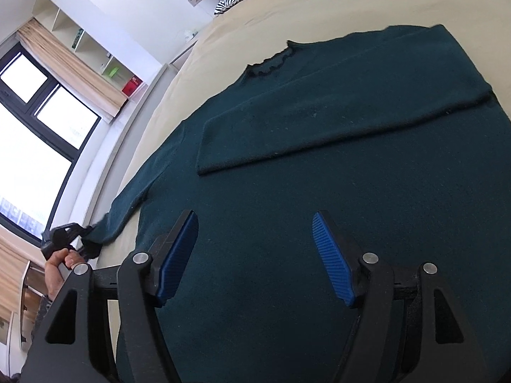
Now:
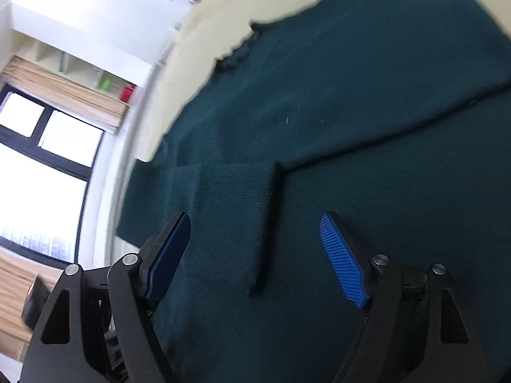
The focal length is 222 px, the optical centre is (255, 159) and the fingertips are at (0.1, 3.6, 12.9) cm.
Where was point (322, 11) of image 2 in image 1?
[349, 44]
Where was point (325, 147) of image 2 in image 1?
[344, 133]
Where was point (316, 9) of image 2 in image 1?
[344, 40]
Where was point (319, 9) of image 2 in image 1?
[347, 41]
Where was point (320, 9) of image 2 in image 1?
[347, 42]
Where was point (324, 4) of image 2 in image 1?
[351, 38]
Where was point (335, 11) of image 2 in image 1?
[359, 45]
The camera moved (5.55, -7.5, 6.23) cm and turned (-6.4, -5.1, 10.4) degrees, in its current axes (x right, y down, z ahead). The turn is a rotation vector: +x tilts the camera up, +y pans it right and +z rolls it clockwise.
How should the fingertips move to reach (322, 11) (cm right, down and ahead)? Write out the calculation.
In image 1: (349, 44)
Lens distortion: too large to triangulate
Estimated depth ≈ 21.9 cm
Right of the camera ≈ 8.3 cm
Down from the camera ≈ -18.2 cm
Offset = (right, down, depth) - fingertips = (8.3, -18.2, 21.9) - (0.1, 3.6, 12.9) = (8.2, -21.8, 9.0) cm
Would closing now pinch that exact spot? no
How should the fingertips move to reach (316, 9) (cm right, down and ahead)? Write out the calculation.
In image 1: (344, 40)
Lens distortion: too large to triangulate
Estimated depth ≈ 23.1 cm
Right of the camera ≈ 7.8 cm
Down from the camera ≈ -19.5 cm
Offset = (right, down, depth) - fingertips = (7.8, -19.5, 23.1) - (0.1, 3.6, 12.9) = (7.7, -23.1, 10.2) cm
Would closing now pinch that exact spot? no
